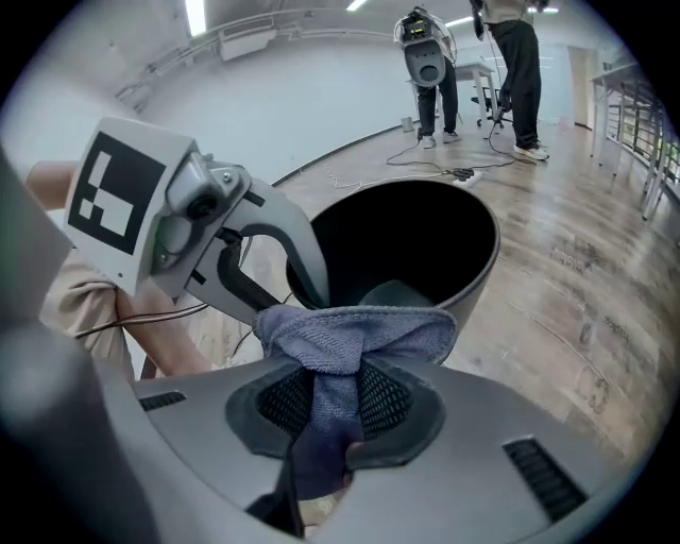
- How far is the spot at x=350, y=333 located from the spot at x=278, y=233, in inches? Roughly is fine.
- Looks like 3 inches.
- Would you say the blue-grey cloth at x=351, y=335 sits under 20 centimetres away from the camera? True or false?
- true
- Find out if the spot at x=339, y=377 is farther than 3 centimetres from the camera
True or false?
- true
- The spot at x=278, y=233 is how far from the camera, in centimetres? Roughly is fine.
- Looks like 11 centimetres.
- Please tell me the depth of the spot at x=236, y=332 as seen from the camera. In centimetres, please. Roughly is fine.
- Maybe 50 centimetres.
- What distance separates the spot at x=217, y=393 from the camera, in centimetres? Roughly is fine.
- It's about 4 centimetres away.
